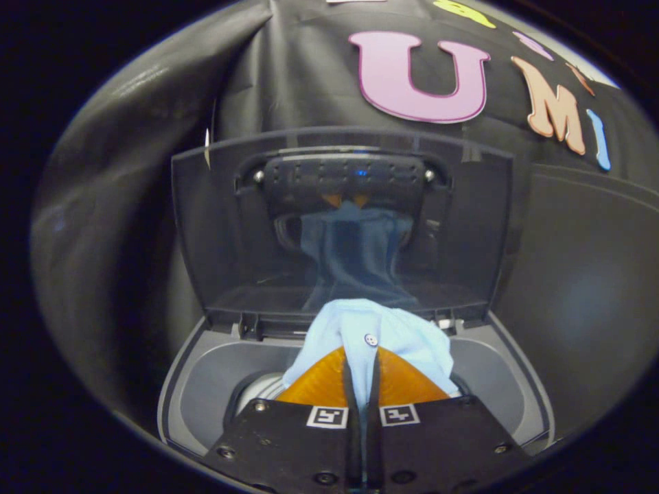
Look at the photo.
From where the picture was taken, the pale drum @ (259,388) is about 8 inches away.
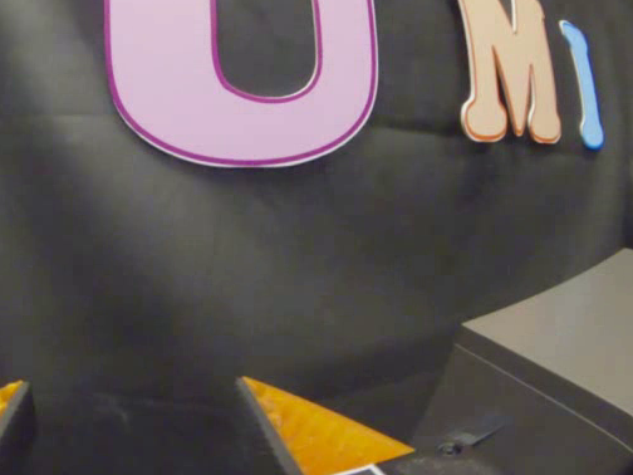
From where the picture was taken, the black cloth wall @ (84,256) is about 13 inches away.
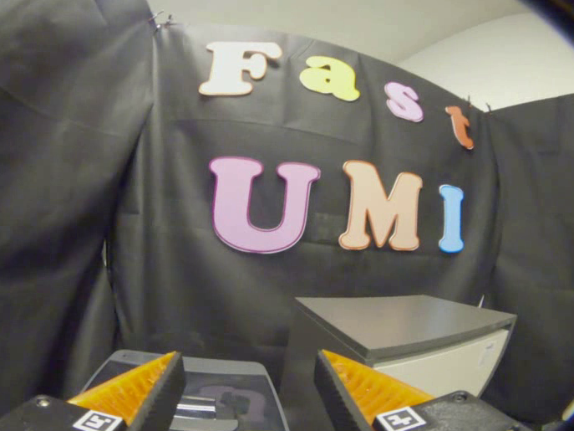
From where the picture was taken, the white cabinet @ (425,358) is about 11 inches away.
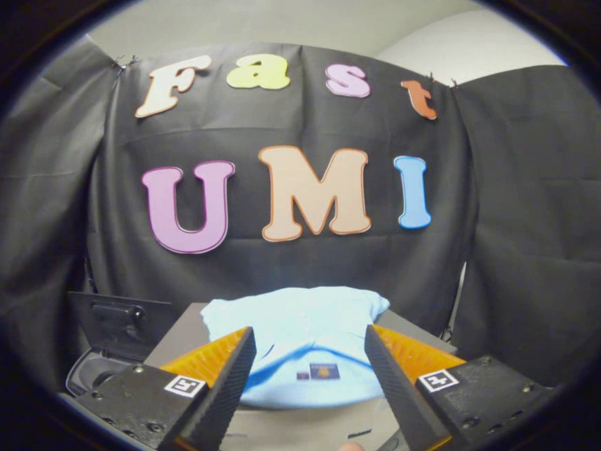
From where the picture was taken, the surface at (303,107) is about 26 inches away.
